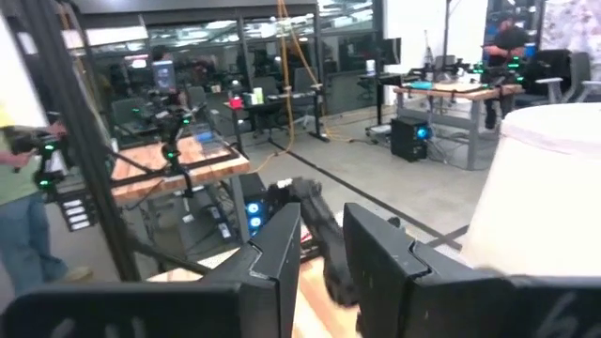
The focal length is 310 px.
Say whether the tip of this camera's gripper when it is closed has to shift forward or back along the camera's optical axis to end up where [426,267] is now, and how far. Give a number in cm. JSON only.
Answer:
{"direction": "back", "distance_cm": 4.7}

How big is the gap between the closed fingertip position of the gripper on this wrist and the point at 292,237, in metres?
0.032

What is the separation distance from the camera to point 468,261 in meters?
0.399

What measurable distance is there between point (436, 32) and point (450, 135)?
5.923ft

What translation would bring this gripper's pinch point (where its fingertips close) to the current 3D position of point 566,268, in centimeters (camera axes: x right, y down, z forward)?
(24.6, 8.0, 18.1)

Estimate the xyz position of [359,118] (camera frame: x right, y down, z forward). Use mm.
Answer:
(1111, -869, 5643)

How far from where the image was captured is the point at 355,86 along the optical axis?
17.659 feet

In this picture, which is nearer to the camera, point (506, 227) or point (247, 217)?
point (506, 227)

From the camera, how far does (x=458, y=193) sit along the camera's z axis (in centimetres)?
286.1

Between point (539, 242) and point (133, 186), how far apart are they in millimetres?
1730

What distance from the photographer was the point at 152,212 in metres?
2.757

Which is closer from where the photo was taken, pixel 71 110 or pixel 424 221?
pixel 71 110

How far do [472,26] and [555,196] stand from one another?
449.6 cm

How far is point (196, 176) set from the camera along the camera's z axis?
1.675 m

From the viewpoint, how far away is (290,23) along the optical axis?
4.917 m

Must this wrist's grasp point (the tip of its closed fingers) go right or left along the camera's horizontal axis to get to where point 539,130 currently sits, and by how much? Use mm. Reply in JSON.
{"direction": "right", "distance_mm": 226}

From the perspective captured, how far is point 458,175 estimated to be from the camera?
3.226 metres

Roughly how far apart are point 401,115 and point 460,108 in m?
0.701

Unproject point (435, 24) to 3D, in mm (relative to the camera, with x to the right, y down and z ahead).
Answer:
(1961, -2026, 4365)

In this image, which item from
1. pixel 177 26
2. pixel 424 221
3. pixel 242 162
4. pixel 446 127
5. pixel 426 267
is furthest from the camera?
pixel 177 26

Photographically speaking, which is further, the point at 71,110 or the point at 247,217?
the point at 247,217

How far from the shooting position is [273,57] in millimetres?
5026

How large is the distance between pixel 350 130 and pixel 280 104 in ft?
4.269

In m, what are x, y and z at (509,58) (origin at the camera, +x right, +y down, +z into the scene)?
(2.395, -1.219, 3.445)

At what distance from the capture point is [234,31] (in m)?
4.786

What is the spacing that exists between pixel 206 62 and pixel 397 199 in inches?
141.33

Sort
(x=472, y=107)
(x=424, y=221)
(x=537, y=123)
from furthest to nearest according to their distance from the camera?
(x=472, y=107)
(x=424, y=221)
(x=537, y=123)
